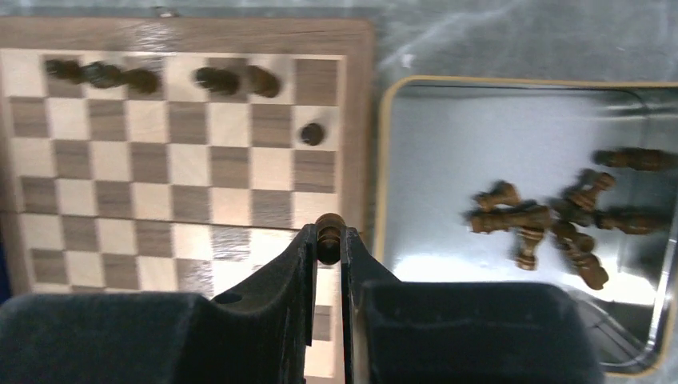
the spot at pixel <432, 322> camera distance ... 1.3 inches
the spot at pixel <297, 331> camera range ... 3.4 inches
the spot at pixel <297, 331> distance from the spot at pixel <591, 290> ... 10.8 inches
the spot at pixel <591, 290> distance from lens ... 10.5 inches
closer one (the spot at pixel <165, 22>, the spot at pixel <56, 365>) ... the spot at pixel <56, 365>
depth at the spot at pixel <636, 257> ... 10.0 inches
the spot at pixel <512, 127> distance from viewpoint ... 9.8 inches
direct distance the spot at pixel <432, 322>–the spot at pixel <512, 127> ... 9.8 inches
